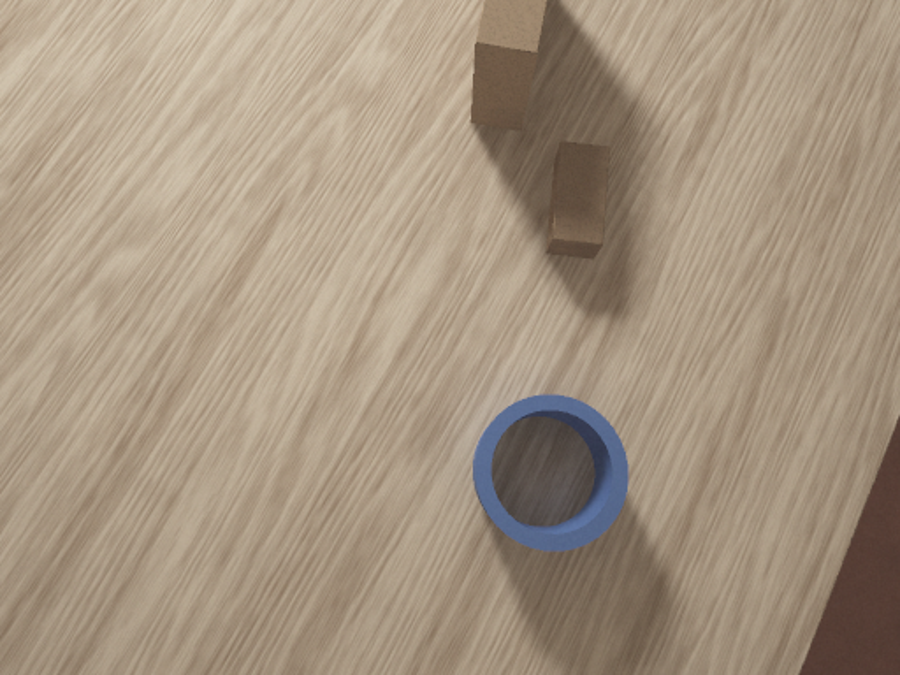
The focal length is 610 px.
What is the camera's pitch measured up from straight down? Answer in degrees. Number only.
12
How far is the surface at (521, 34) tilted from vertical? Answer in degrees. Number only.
90
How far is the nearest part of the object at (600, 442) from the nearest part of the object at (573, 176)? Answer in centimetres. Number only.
11.2
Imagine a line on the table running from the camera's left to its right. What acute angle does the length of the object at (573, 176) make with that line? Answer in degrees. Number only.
83
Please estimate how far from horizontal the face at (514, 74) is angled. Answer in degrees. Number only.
90
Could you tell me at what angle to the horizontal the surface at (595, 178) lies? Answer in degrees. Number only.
0
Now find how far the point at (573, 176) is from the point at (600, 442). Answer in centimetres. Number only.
19.1
